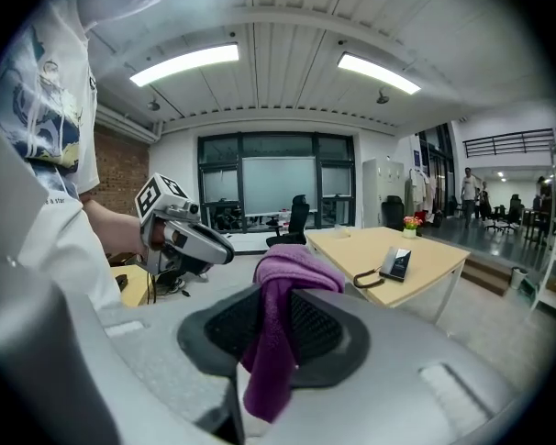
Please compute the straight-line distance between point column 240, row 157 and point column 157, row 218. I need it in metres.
About 2.868 m
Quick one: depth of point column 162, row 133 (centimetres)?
About 202.0 cm
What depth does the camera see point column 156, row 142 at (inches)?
About 81.7 in
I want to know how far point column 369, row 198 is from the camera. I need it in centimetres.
About 245.9 cm
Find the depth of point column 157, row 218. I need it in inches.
About 6.2 in
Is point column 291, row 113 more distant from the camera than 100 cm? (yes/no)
Yes
